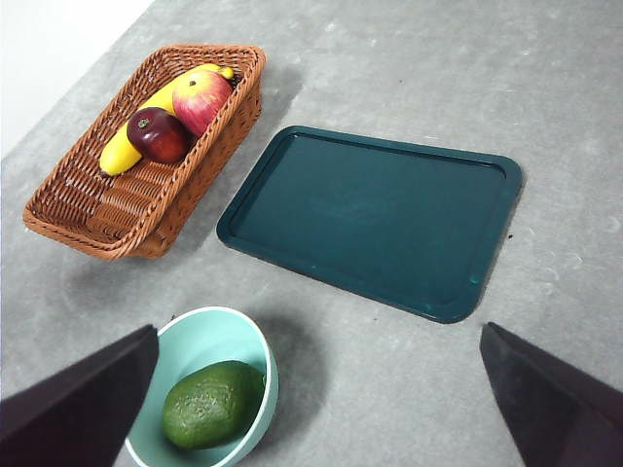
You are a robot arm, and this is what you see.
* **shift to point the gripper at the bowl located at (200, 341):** Left: 0.099 meters, down: 0.144 meters
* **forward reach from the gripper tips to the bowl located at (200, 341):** 0.203 meters
